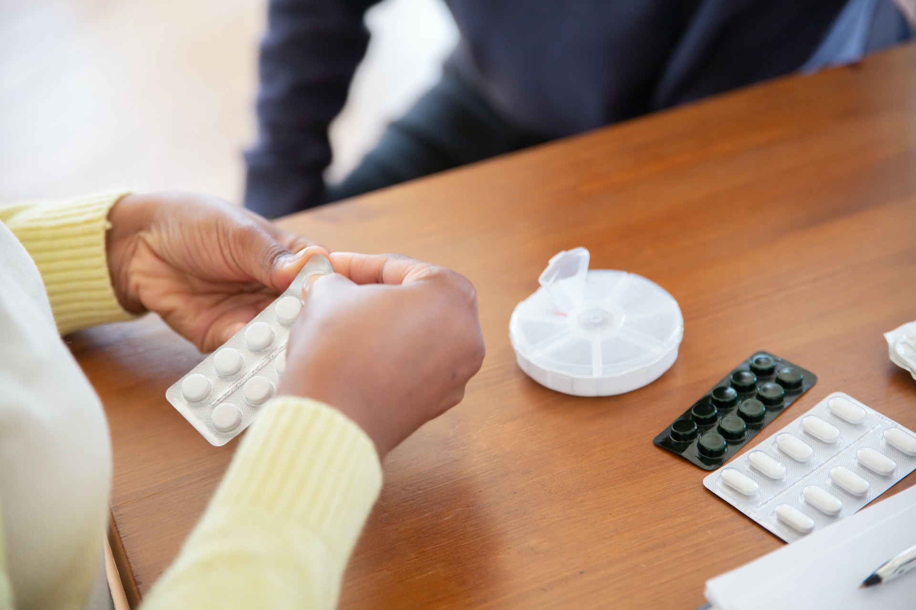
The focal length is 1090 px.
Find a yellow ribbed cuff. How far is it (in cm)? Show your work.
Location: (305, 471)
Edges: (239, 447), (377, 496)
Apparent size = sqrt((377 - 239)**2 + (496 - 447)**2) = 146 px
Real size ~ 6.5 cm
Distance from the camera = focal length * real size / apparent size = 1090 * 6.5 / 146 = 48.5 cm
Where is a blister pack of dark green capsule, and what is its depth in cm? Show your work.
Location: (735, 410)
Edges: (673, 452), (798, 366)
Apparent size = sqrt((798 - 673)**2 + (452 - 366)**2) = 152 px
Real size ~ 8.0 cm
Distance from the camera = focal length * real size / apparent size = 1090 * 8.0 / 152 = 57.4 cm
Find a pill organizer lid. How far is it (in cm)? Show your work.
Location: (595, 328)
Edges: (509, 321), (681, 336)
Apparent size = sqrt((681 - 509)**2 + (336 - 321)**2) = 173 px
Real size ~ 9.8 cm
Distance from the camera = focal length * real size / apparent size = 1090 * 9.8 / 173 = 61.7 cm
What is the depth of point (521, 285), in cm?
68.6
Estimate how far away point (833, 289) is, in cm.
64.3
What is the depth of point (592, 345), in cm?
61.1
